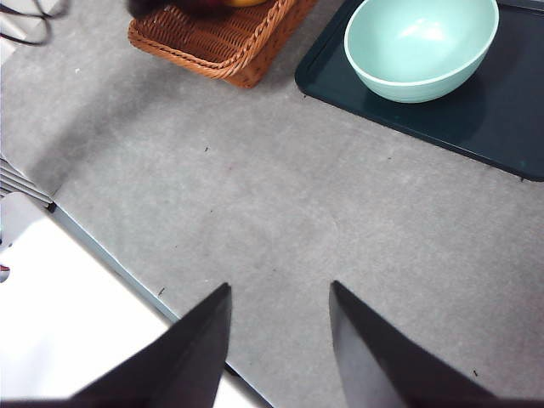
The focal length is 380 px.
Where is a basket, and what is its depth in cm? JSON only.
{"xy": [222, 38], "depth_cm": 47.5}
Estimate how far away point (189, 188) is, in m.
0.412
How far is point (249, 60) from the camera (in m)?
0.376
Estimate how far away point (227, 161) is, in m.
0.409
